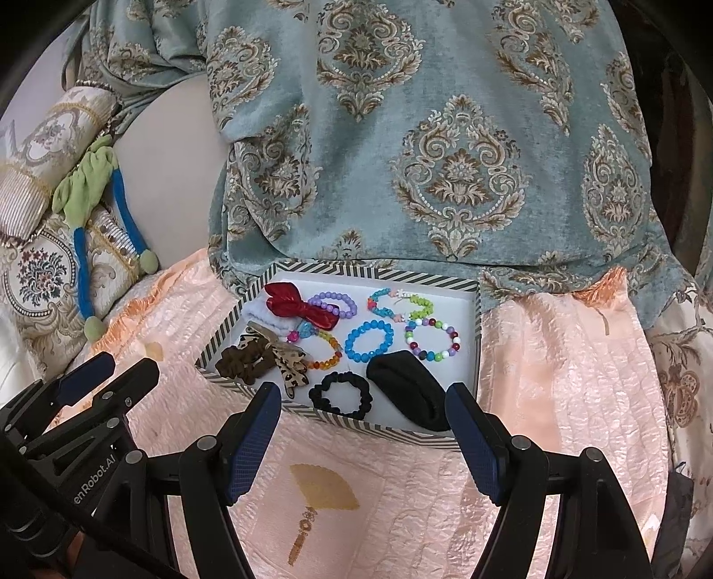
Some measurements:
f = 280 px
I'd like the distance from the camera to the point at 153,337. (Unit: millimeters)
About 404 millimeters.
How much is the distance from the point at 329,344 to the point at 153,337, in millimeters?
About 348 millimeters.
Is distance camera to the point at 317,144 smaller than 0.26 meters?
No.
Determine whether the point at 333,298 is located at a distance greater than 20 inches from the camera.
No.
